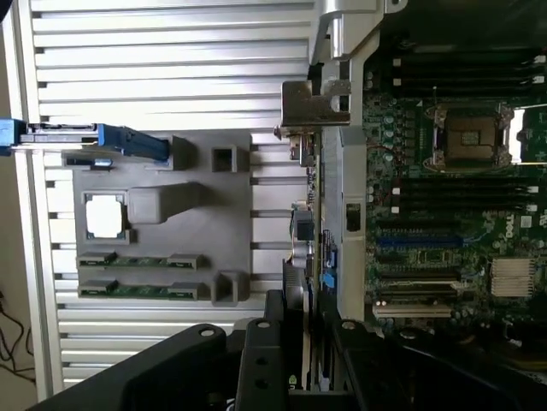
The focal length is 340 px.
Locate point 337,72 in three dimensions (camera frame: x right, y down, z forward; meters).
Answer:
(0.046, -0.099, 0.241)

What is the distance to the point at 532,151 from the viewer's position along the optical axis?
1.205 ft

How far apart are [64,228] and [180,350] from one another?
411 millimetres

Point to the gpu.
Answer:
(307, 243)

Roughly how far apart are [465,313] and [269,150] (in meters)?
0.299

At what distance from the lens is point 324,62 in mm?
335

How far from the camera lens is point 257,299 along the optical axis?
421mm

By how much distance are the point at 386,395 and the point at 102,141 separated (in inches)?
9.55

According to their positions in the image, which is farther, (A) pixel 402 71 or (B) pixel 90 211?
(B) pixel 90 211

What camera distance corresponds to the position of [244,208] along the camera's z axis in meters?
0.407

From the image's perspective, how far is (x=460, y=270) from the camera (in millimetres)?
386

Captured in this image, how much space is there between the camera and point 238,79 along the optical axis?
39.7 centimetres

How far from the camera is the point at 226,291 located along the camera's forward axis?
1.300ft

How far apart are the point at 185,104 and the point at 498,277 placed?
0.416m

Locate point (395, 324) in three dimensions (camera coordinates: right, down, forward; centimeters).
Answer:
(14.5, 13.7, 39.7)

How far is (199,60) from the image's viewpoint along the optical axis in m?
0.396

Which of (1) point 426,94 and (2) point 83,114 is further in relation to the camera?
(2) point 83,114

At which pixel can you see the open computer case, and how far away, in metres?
[350,214], 0.236 metres

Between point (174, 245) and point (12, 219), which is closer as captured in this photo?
point (174, 245)
